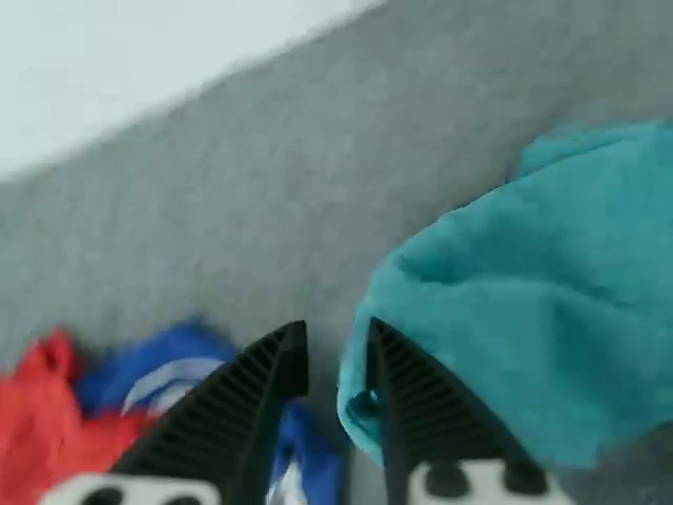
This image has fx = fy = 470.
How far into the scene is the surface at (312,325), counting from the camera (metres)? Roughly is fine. around 0.30 m
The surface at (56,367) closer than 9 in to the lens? no
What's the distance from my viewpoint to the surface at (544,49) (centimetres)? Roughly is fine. around 30 cm
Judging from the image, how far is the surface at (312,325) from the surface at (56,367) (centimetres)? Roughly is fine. around 18 cm
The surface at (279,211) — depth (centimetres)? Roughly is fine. around 33 cm
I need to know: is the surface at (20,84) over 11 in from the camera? yes
